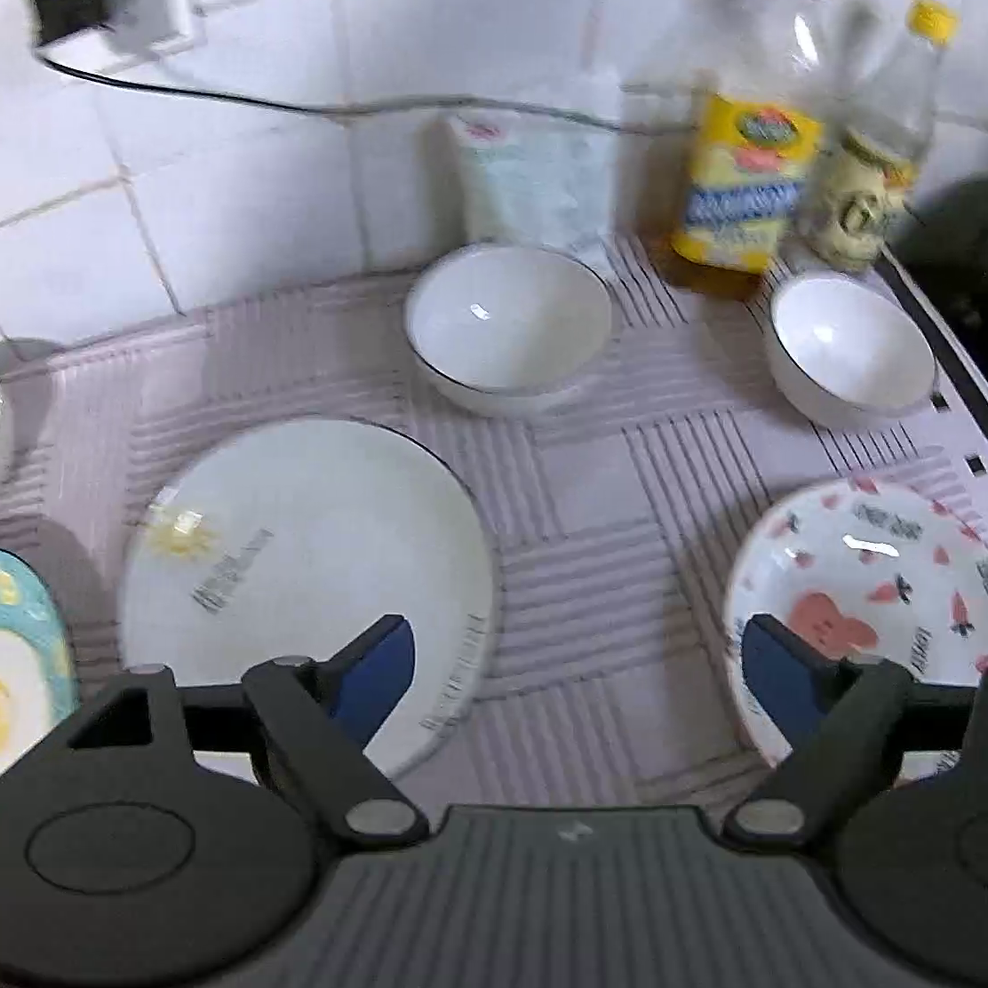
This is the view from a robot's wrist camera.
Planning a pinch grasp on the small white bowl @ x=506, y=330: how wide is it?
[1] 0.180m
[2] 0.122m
2
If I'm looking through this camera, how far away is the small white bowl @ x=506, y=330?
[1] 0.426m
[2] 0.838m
1
